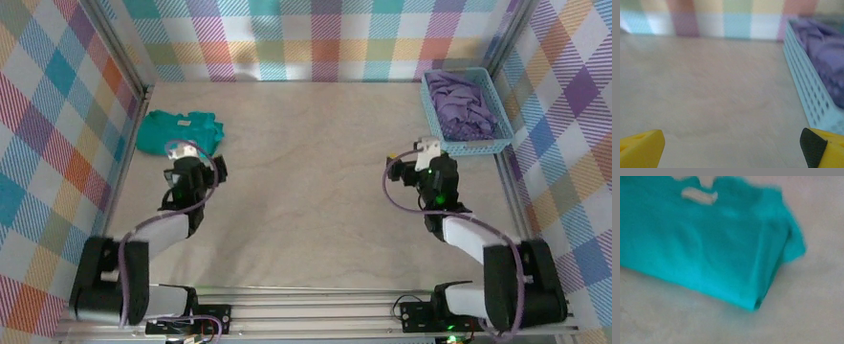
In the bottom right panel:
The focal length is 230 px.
From the spot at (675, 288) to the teal-green garment located at (681, 247) it is 0.048 metres.
The teal-green garment located at (681, 247) appears at a camera distance of 0.203 metres.
Between the spot at (840, 260) and the spot at (687, 263), the distance is 0.175 metres.
The camera is separated from the spot at (667, 286) by 0.229 metres.
